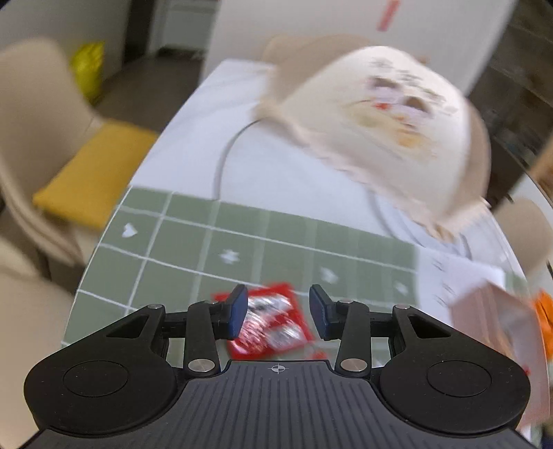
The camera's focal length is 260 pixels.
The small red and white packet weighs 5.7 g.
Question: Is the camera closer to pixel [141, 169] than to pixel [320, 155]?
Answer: yes

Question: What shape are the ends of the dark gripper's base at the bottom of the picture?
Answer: Rounded

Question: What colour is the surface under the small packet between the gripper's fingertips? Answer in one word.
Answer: Green

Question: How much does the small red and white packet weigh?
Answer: The small red and white packet weighs 5.7 g.

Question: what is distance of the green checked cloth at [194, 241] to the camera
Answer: The camera is 23.2 centimeters from the green checked cloth at [194, 241].

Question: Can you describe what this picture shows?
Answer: A dark gripper with blue-tipped fingers points at a small red and white packet on a green surface with pale lines, with white and beige objects blurred around it.

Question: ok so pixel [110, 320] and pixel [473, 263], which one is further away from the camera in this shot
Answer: Pixel [473, 263].

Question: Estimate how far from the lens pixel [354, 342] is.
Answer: 7.0 centimeters from the camera.

